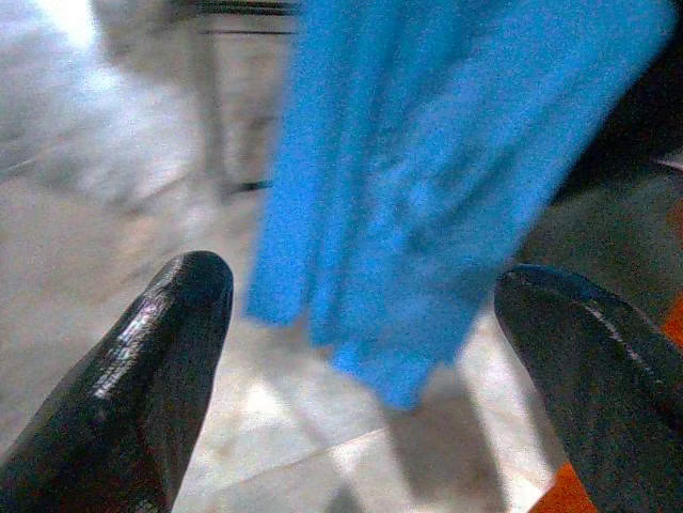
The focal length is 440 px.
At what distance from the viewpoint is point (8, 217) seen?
0.80m

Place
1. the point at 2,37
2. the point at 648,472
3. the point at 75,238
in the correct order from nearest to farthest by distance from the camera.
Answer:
the point at 648,472, the point at 75,238, the point at 2,37

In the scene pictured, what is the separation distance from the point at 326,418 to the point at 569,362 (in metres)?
0.67

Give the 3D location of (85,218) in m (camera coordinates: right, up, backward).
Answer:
(-0.496, 0.074, -0.823)

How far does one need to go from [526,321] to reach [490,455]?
734mm

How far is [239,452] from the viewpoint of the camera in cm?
64.5

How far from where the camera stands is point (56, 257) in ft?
2.54

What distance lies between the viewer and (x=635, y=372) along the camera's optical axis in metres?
0.06

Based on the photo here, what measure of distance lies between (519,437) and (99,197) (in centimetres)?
90.3

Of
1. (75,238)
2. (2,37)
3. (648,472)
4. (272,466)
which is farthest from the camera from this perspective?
(2,37)

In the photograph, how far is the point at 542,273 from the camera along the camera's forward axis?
89 mm

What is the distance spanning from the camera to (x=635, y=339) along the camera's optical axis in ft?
0.21

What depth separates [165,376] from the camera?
65mm

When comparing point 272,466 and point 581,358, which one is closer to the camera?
point 581,358

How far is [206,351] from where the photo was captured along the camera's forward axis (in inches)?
3.22

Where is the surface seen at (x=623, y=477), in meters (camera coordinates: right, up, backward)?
(0.042, -0.033, -0.064)

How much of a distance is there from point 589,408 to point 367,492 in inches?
26.25

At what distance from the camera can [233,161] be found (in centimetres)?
95.3

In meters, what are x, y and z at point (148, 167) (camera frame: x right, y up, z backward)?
(-0.415, 0.190, -0.912)

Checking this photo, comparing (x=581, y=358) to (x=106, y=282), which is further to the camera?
(x=106, y=282)

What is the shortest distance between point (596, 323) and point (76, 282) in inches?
33.70

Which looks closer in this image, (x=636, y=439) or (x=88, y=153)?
(x=636, y=439)
